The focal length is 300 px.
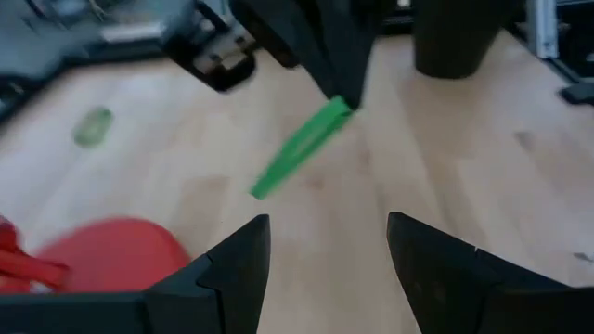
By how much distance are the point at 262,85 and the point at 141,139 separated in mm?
168

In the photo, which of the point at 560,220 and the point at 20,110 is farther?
the point at 20,110

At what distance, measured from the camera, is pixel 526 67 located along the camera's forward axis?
36.8 cm

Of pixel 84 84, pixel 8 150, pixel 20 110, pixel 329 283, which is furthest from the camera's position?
pixel 84 84

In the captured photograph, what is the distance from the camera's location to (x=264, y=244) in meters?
0.091

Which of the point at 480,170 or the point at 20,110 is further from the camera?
the point at 20,110

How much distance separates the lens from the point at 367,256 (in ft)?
0.727

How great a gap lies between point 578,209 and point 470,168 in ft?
0.260

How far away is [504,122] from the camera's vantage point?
304 millimetres

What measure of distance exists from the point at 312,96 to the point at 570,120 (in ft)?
0.885

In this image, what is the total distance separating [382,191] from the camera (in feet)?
0.858

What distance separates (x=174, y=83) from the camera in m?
0.450

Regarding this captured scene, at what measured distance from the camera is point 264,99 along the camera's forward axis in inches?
15.25

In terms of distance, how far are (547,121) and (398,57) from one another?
7.73 inches

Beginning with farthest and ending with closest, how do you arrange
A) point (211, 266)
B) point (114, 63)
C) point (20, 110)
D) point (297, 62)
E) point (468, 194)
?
point (114, 63), point (20, 110), point (468, 194), point (297, 62), point (211, 266)

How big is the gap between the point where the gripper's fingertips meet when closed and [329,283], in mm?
119

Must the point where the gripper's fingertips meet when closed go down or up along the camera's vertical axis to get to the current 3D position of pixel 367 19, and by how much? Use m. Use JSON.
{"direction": "up", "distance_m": 0.093}

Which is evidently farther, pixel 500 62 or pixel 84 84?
pixel 84 84

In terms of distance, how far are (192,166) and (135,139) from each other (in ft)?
0.337

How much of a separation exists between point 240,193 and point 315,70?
0.177 metres

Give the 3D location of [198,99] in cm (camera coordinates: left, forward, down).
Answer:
(13.7, 40.8, -9.6)

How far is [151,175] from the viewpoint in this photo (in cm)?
31.3

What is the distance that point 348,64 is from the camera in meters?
0.119

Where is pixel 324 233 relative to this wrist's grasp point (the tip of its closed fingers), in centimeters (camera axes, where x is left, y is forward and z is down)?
(-1.0, 13.0, 3.1)

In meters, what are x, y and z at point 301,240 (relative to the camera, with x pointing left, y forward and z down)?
(-0.001, 0.237, 0.055)

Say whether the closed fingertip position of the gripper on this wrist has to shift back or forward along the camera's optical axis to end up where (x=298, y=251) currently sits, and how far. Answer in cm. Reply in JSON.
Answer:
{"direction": "forward", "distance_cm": 12.1}

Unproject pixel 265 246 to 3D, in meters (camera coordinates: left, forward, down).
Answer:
(0.011, 0.095, 0.024)
